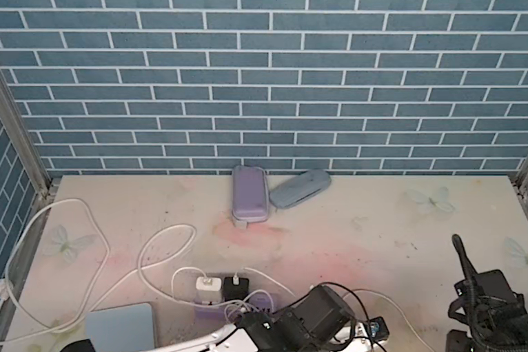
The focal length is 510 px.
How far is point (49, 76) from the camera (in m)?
1.044
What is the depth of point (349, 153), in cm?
120.6
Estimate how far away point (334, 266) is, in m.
1.086
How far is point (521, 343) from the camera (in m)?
0.570
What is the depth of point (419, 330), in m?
0.985
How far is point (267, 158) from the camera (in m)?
1.225
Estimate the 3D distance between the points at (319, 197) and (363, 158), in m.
0.146
